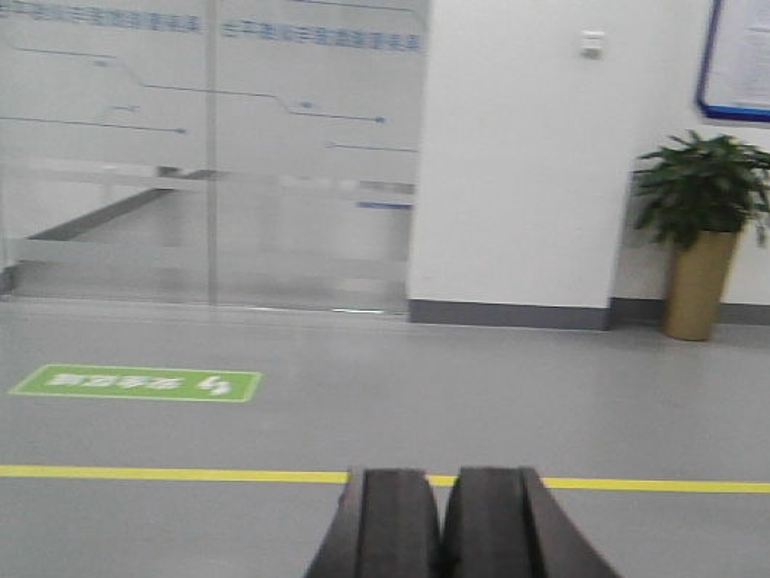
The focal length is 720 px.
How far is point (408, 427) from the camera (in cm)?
226.7
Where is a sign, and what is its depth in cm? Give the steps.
Location: (138, 384)
Endpoints: (22, 379), (258, 387)
Size in pixels = sqrt((258 - 22)^2 + (387 - 379)^2) = 236 px
Actual size ≈ 76.2 cm
Distance = focal length * actual size / size in pixels = 720 * 76.2 / 236 = 232.5 cm
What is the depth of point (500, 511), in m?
0.115
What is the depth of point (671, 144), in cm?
340.2
